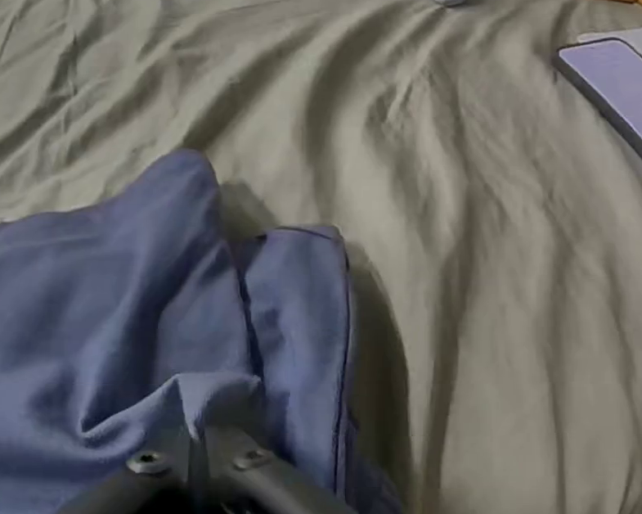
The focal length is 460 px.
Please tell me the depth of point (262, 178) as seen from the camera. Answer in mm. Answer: 215 millimetres.
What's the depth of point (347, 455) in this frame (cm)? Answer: 12.5 centimetres.
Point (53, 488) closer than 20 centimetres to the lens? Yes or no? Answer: Yes.
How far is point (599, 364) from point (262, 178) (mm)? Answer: 168 millimetres.
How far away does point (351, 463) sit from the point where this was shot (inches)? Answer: 5.0 inches.
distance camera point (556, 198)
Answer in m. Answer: 0.213 metres.
